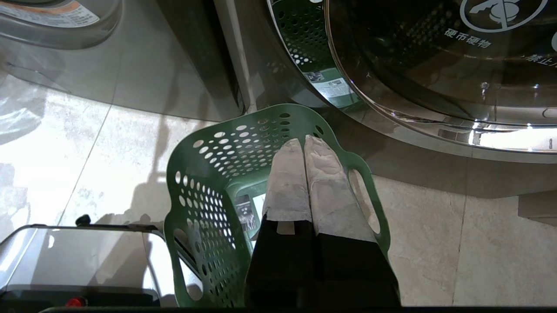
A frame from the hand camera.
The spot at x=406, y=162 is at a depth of 22.1 inches.
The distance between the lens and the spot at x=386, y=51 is 11.1 inches.
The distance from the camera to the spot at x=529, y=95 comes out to 11.2 inches.
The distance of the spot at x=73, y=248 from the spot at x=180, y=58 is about 14.3 inches.
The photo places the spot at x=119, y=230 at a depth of 18.3 inches.
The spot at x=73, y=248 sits 18.1 inches from the camera.
